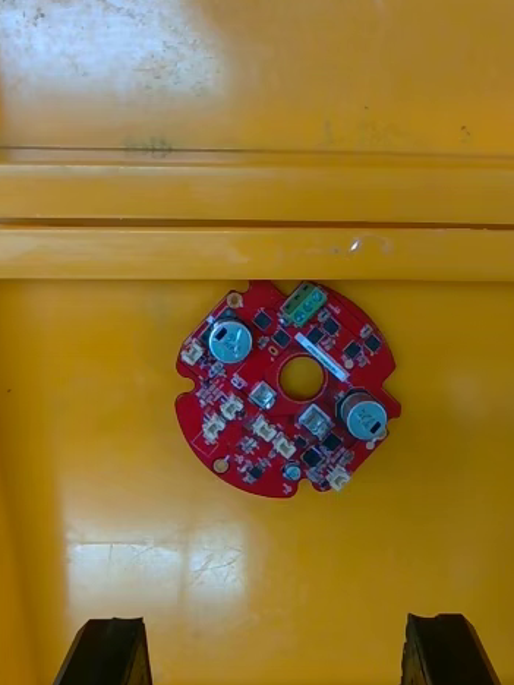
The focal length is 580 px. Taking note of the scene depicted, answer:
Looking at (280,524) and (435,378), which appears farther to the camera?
(280,524)

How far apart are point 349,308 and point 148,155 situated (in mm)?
97

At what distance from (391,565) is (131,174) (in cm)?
21.5

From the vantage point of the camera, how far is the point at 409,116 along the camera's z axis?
0.21 meters

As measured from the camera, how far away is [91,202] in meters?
0.16

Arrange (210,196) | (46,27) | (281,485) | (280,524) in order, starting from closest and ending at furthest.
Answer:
(210,196) < (46,27) < (281,485) < (280,524)

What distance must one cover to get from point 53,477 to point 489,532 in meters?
0.20

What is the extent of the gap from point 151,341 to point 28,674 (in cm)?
18.6

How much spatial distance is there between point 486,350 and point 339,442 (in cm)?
7.4

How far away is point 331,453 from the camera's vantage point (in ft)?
0.79

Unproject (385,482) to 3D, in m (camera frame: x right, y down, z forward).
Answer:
(0.059, 0.064, 0.259)

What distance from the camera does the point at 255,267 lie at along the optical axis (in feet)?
0.55

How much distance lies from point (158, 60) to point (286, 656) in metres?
0.28

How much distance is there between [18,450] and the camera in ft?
0.84

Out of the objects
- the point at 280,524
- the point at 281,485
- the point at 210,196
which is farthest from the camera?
the point at 280,524

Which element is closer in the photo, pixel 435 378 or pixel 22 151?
pixel 22 151

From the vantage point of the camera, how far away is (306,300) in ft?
0.74

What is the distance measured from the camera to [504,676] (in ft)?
0.96

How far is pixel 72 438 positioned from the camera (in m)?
0.25

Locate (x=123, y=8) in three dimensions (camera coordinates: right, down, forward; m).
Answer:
(-0.046, -0.116, 0.205)

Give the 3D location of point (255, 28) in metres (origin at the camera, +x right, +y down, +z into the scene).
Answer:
(0.000, -0.111, 0.207)

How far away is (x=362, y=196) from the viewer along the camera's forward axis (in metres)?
0.16

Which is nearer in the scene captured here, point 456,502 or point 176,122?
point 176,122
